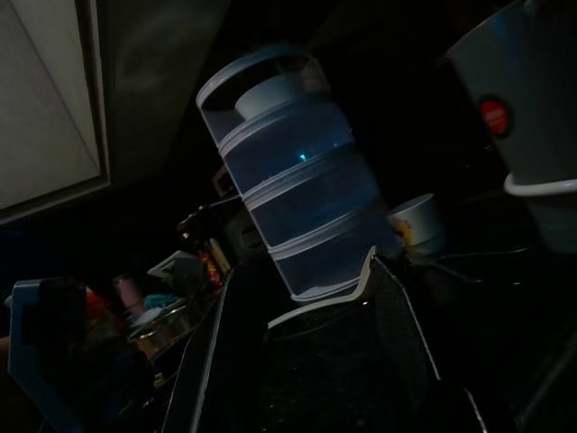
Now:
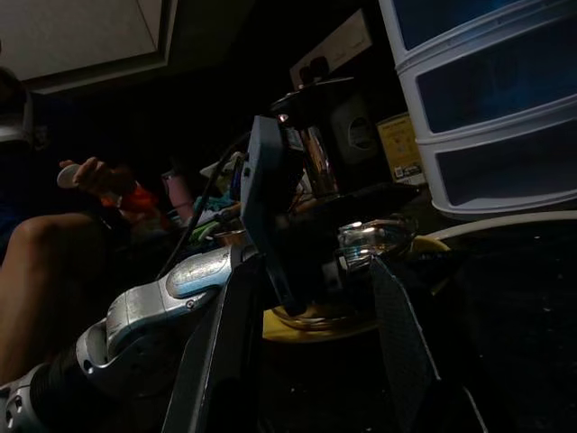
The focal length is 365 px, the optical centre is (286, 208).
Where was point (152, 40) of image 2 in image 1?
[96, 166]
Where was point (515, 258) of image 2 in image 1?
[301, 338]
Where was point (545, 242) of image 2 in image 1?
[323, 323]
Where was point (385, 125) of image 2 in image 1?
hidden
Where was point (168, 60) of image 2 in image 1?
[110, 181]
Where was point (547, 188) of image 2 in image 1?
[345, 278]
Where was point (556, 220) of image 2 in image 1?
[336, 305]
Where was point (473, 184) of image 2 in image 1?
[306, 279]
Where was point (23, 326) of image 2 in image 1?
out of view
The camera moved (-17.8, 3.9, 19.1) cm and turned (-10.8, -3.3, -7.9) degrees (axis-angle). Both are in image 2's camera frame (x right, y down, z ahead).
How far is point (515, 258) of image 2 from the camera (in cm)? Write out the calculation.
In image 1: (301, 338)
Lens distortion: small
Corrected for the turn = (301, 338) rotated by (10.8, 3.3, 7.9) degrees = (308, 267)
Parallax in x = 308 - 515 = -207 px
Pixels from centre = 308 - 286 = 22 px
Depth = (focal length · move right - pixels from centre · move ahead) / parallax = (365 · (-17.8) - 22 · 19.1) / (-207) = (-6497 - 420.2) / (-207) = -6917.2 / (-207) = 33.4 cm
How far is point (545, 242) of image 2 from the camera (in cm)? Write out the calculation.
In image 1: (323, 323)
Lens distortion: small
Corrected for the turn = (323, 323) rotated by (10.8, 3.3, 7.9) degrees = (331, 257)
Parallax in x = 331 - 545 = -214 px
Pixels from centre = 331 - 286 = 45 px
Depth = (focal length · move right - pixels from centre · move ahead) / parallax = (365 · (-17.8) - 45 · 19.1) / (-214) = (-6497 - 859.5) / (-214) = -7356.5 / (-214) = 34.4 cm
